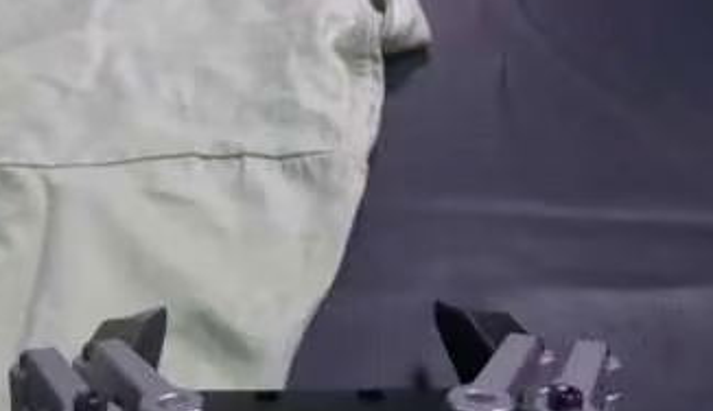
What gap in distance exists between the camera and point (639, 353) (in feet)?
0.84

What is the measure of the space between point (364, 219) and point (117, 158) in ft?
0.37

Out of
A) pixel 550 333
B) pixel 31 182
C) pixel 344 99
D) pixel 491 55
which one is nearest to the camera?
pixel 550 333

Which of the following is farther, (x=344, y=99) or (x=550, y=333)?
(x=344, y=99)

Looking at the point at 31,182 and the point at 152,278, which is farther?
the point at 31,182

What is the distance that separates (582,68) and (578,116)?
0.04m

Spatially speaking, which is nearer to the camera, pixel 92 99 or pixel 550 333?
pixel 550 333

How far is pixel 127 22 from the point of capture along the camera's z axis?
390 millimetres

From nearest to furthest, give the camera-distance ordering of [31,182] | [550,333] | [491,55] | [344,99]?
[550,333] < [31,182] < [344,99] < [491,55]

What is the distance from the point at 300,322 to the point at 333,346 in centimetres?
1.5

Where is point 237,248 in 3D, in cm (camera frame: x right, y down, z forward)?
(-4.6, 1.6, 27.2)

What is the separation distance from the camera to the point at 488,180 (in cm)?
31.3

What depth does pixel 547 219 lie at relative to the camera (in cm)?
29.8

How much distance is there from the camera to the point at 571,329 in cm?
26.1

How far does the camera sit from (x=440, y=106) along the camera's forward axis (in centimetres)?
35.1

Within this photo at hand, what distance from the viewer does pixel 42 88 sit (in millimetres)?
344

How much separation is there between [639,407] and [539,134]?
0.13 metres

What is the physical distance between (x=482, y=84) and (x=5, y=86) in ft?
0.79

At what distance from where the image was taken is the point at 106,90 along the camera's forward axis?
1.136ft

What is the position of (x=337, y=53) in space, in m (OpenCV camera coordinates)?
(-0.010, -0.076, 0.356)

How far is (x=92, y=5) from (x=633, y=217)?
30.8 cm

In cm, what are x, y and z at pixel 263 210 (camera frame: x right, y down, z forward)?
(-3.8, 0.2, 28.5)

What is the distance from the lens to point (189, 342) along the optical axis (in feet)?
0.80
